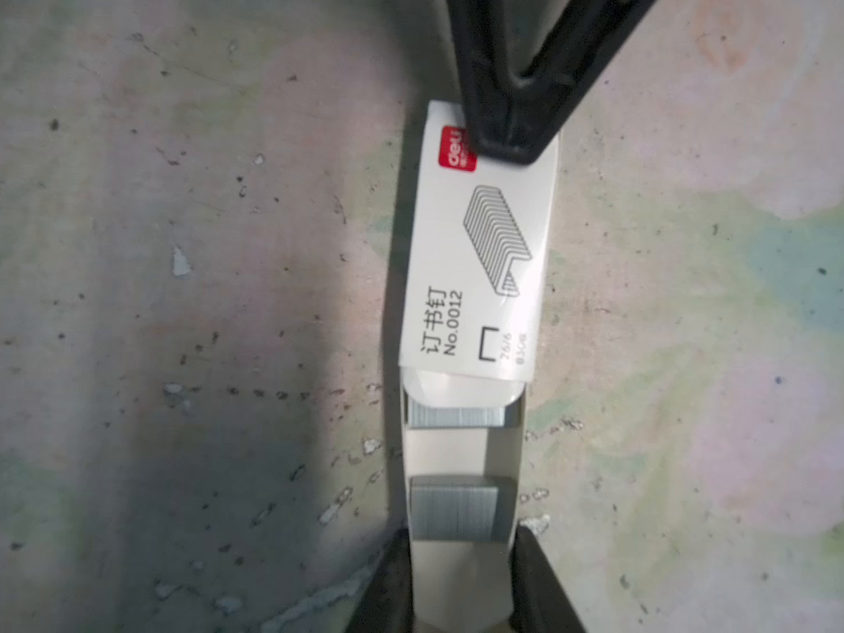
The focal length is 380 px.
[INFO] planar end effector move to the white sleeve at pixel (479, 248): 0.2 inches right and 2.5 inches up
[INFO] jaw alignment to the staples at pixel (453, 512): 0.0 inches left and 0.6 inches up
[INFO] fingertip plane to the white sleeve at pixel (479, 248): 0.7 inches
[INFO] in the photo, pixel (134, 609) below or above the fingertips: below
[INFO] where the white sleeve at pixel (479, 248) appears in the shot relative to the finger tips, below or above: above
